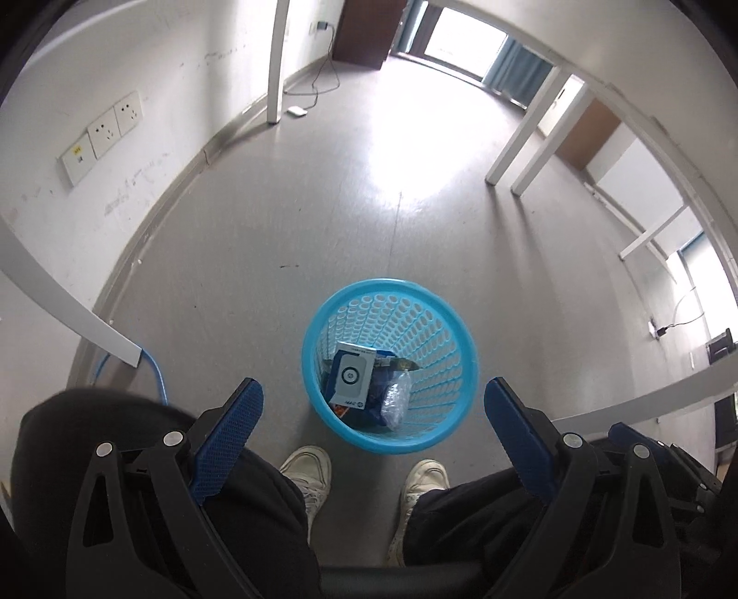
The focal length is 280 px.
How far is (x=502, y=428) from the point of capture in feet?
0.305

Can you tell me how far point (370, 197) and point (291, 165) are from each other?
1.062 feet

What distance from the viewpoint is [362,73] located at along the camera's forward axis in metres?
1.580

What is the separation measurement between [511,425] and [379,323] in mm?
481

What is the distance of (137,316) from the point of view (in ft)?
1.813

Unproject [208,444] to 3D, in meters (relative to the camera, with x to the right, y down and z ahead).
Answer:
(-0.050, 0.043, 0.068)

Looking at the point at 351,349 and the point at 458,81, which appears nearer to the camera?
the point at 351,349

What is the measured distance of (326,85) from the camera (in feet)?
4.376

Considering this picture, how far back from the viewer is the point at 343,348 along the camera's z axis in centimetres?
52.4

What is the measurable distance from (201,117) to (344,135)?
62.2 centimetres

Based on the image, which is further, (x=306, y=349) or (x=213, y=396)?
(x=213, y=396)

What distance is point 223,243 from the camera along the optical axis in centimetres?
71.3

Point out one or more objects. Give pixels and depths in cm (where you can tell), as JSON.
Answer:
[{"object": "blue cable", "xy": [160, 377]}, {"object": "floor", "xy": [286, 240], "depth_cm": 76.8}, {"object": "blue basket", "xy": [457, 332], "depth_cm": 47.0}, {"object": "white shoes", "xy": [308, 470], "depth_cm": 47.3}]

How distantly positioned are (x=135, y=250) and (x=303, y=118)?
3.109 ft

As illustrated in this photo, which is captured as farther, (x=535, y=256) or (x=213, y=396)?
(x=535, y=256)

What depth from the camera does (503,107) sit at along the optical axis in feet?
6.964

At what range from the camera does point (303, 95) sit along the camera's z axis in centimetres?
121.3

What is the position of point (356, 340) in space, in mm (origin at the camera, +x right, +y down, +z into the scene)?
(-36, 82, 629)
